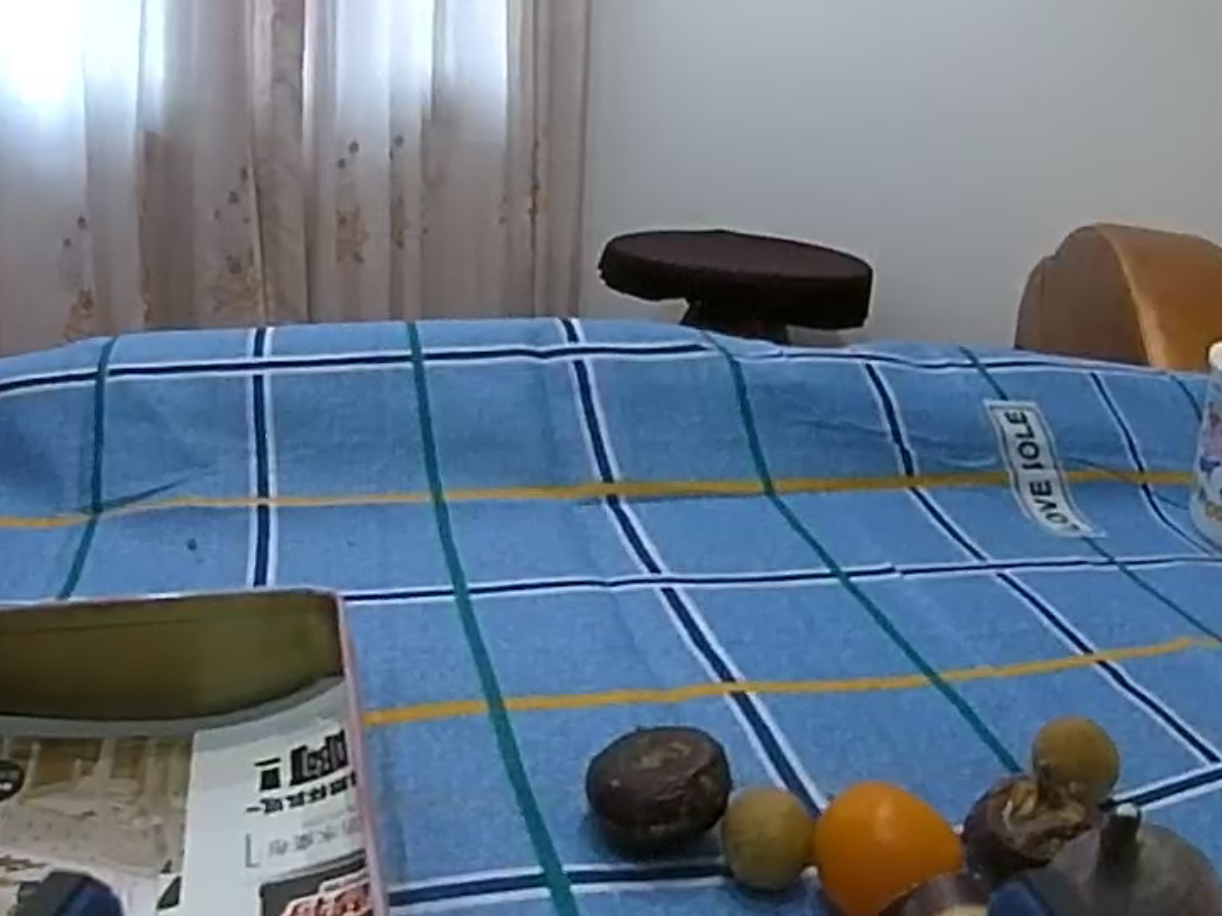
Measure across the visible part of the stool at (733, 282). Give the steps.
True span ≈ 59.6 cm
Edges: (597, 262), (871, 304)
Apparent span = √((871 − 597)² + (304 − 262)²) = 277 px
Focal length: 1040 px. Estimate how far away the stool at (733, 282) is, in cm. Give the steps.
Distance = focal length × true span ÷ apparent span = 1040 × 59.6 ÷ 277 = 223.8 cm
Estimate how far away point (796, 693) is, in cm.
33.4
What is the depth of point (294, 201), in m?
1.529
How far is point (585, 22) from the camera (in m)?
2.275
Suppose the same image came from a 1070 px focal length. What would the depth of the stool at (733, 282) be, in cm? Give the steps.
Distance = focal length × true span ÷ apparent span = 1070 × 59.6 ÷ 277 = 230.2 cm
